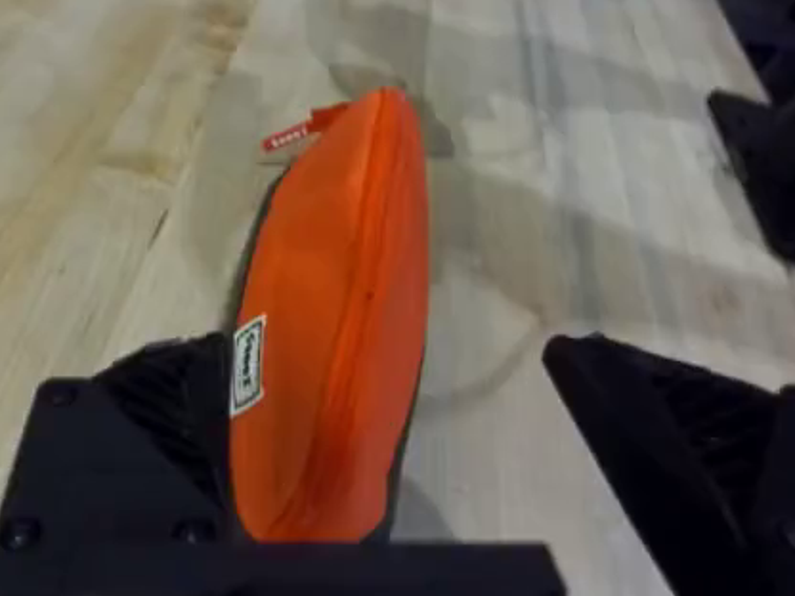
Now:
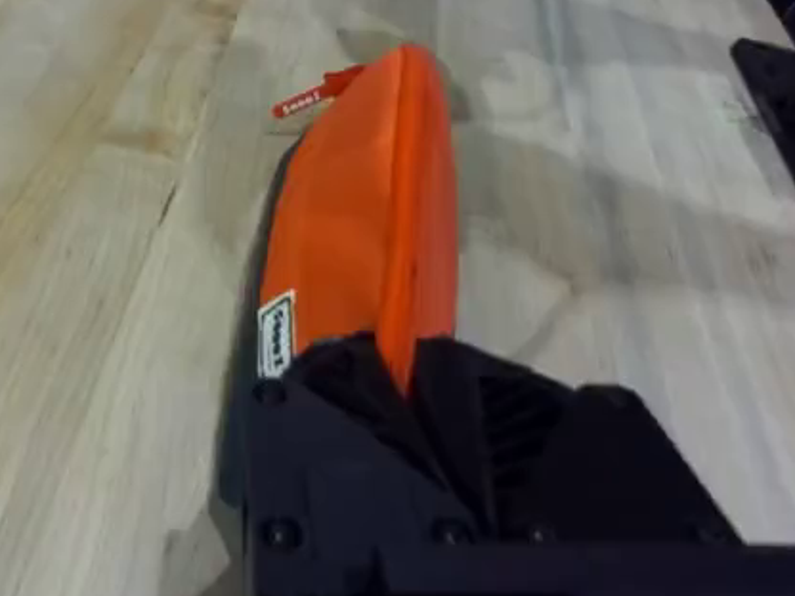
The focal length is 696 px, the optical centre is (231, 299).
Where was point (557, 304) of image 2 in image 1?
[525, 336]
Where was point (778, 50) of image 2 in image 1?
[750, 103]
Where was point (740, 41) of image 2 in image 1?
[715, 93]
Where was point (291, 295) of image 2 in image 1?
[262, 319]
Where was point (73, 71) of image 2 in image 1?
[75, 95]
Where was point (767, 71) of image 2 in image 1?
[739, 122]
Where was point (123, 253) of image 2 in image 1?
[114, 272]
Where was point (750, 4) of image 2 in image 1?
[727, 58]
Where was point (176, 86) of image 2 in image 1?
[173, 114]
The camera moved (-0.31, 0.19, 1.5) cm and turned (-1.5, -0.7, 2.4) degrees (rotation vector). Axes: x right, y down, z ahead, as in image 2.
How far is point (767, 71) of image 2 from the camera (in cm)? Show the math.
Same point in image 1: (739, 122)
Lens distortion: small
Without the rotation = (739, 122) rotated by (1.5, 0.7, -2.4) degrees = (748, 79)
Disparity in x = 748 - 767 = -19 px
Pixels from centre = 748 - 231 = 517 px
Depth = (focal length * move right - pixels from centre * move ahead) / disparity = (696 * (-0.31) - 517 * 1.5) / (-19) = (-215.76 - 775.5) / (-19) = -991.26 / (-19) = 52.2 cm
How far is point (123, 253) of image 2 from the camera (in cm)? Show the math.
Same point in image 1: (114, 272)
Lens distortion: small
Without the rotation = (114, 272) rotated by (1.5, 0.7, -2.4) degrees = (121, 259)
Disparity in y = 259 - 253 = 6 px, too small to triangulate
Depth ≈ 31.9 cm
